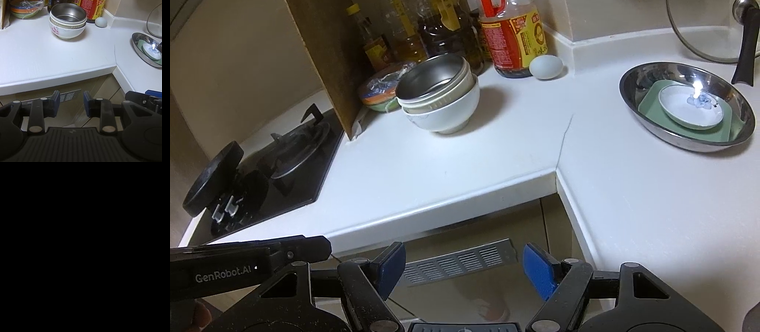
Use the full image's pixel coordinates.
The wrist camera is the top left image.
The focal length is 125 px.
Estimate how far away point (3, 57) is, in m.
0.32
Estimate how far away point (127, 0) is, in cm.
46.9
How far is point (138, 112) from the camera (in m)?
0.08
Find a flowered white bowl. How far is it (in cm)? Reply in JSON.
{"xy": [66, 30], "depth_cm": 35.4}
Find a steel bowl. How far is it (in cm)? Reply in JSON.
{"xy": [68, 14], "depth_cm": 41.5}
